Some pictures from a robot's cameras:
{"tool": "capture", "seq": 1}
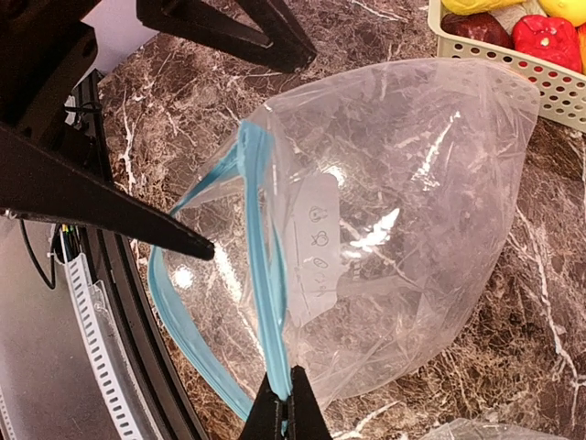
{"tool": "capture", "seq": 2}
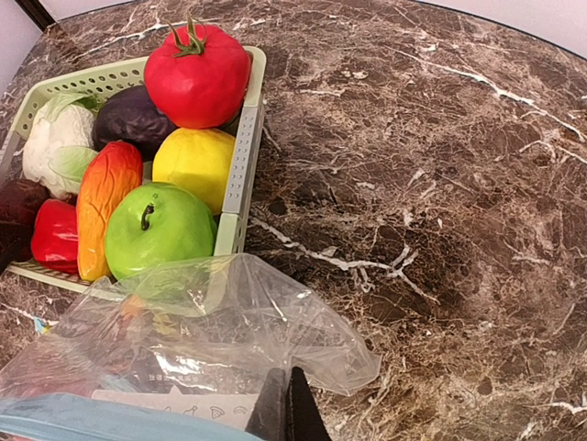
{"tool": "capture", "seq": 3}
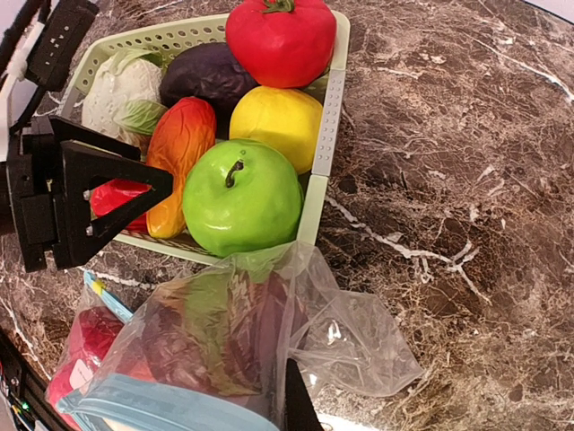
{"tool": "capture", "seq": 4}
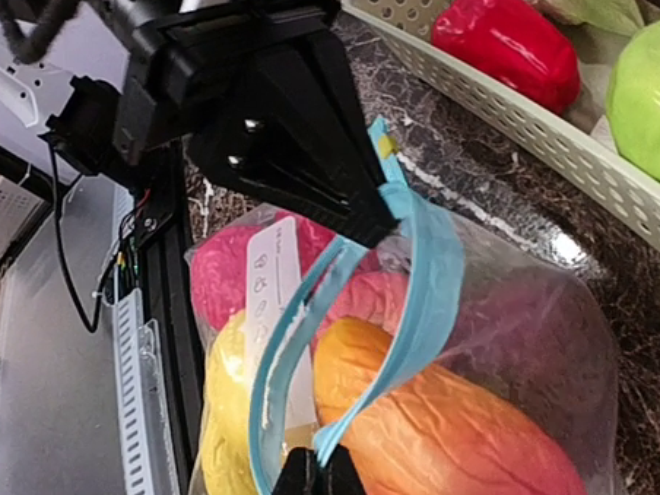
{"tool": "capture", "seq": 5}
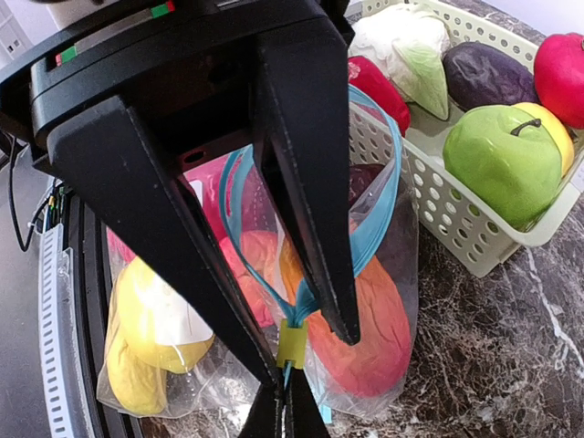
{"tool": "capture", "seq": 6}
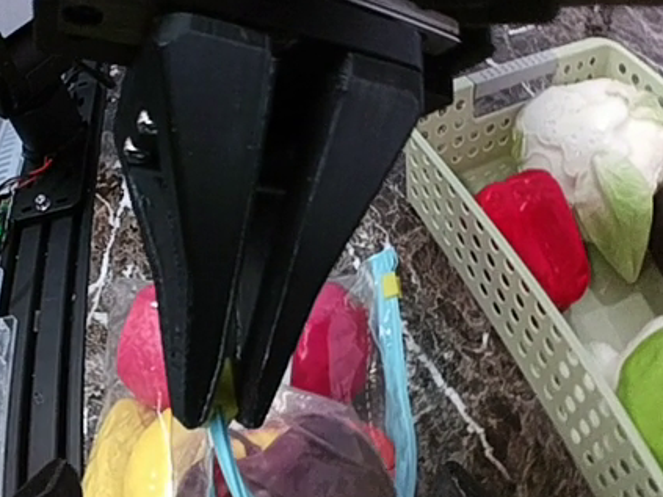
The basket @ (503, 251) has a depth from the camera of 26.5 cm.
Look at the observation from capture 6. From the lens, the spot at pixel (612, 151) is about 30.8 cm away.
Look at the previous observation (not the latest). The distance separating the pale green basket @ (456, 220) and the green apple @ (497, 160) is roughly 5.5 cm.
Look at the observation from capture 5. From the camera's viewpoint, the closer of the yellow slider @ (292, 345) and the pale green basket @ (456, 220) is the yellow slider.
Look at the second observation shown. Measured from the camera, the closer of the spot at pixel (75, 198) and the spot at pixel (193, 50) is the spot at pixel (193, 50).
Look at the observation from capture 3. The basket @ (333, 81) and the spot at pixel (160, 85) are 16.2 cm apart.
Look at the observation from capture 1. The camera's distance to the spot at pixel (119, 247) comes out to 34.1 cm.
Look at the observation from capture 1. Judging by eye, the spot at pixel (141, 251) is 32.9 cm from the camera.
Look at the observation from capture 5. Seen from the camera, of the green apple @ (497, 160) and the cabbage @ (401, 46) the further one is the cabbage.
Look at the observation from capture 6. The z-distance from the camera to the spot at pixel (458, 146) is 37.8 cm.
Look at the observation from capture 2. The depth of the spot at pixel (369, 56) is 31.6 cm.
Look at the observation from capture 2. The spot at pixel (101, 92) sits 28.2 cm from the camera.
